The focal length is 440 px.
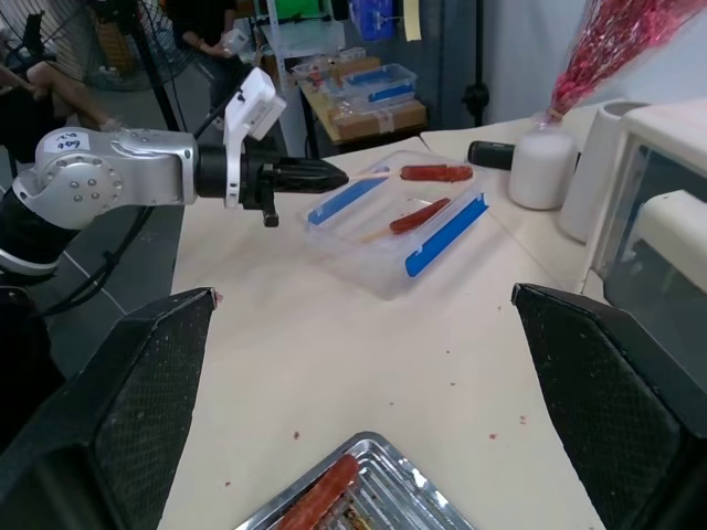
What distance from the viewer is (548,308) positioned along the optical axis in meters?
0.088

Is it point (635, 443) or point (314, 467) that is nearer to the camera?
point (635, 443)

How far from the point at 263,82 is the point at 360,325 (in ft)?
0.777

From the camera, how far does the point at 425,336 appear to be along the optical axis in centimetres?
40.8

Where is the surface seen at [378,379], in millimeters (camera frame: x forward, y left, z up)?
(376, -28, -99)

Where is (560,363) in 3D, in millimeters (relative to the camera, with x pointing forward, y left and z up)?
(82, -41, -19)

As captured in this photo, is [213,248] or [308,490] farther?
[213,248]

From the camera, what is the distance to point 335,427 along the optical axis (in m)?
0.341

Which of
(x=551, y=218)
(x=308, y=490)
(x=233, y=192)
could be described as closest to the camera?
(x=308, y=490)

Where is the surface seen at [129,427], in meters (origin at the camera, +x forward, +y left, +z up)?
(0.062, 0.031, -0.023)

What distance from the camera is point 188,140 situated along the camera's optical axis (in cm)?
36.6

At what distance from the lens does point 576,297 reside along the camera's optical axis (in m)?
0.085

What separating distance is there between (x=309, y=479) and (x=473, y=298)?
9.46 inches

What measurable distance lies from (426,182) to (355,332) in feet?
0.924

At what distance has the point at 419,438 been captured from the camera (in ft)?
1.069

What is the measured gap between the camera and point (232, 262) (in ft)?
1.711

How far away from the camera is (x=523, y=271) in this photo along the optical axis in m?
0.458

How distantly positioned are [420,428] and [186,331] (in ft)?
0.938

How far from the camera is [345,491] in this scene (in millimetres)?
279

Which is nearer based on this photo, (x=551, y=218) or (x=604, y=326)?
(x=604, y=326)

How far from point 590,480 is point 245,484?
0.944ft

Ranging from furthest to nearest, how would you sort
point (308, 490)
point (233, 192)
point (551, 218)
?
point (551, 218) > point (233, 192) > point (308, 490)
